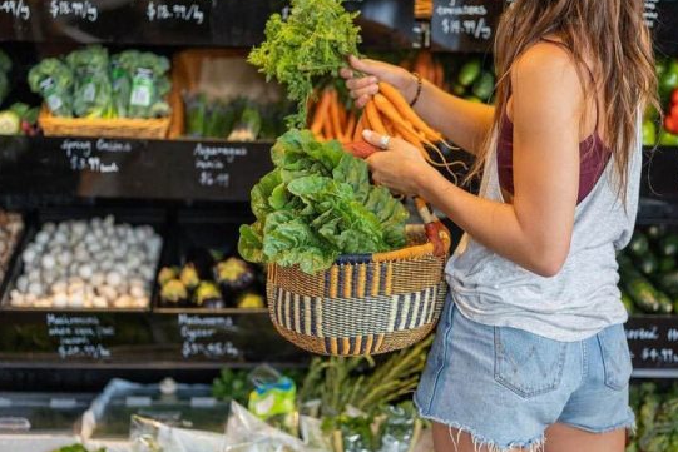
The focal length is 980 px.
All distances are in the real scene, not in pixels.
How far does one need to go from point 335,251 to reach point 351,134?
1.06 meters

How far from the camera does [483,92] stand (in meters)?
2.90

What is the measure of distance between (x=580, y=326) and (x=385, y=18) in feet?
3.86

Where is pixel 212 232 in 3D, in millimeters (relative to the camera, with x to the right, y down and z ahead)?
(-432, 21, 3348)

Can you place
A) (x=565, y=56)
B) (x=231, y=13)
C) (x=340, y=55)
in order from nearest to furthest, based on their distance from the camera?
1. (x=565, y=56)
2. (x=340, y=55)
3. (x=231, y=13)

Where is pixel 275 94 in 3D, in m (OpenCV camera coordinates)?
(-0.20, -0.41, 3.07)

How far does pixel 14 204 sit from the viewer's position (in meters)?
3.31

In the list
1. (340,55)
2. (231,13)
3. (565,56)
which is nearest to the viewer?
(565,56)

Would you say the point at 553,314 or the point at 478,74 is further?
the point at 478,74

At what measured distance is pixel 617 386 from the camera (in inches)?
73.8

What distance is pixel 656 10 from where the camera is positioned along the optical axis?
2682 mm

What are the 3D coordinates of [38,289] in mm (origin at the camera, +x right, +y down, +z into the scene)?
(-895, 190, 2922)

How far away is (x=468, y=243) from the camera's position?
190cm

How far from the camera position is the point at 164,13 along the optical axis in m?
2.62

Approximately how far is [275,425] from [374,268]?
121 cm

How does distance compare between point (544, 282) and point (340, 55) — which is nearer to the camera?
point (544, 282)

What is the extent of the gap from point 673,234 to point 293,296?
183cm

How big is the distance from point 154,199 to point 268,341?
2.55 ft

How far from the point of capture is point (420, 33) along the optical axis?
9.07 feet

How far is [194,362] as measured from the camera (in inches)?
112

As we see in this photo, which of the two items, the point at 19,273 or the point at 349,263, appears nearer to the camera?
the point at 349,263

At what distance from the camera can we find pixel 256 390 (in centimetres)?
298

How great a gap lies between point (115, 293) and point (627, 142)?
1.76m
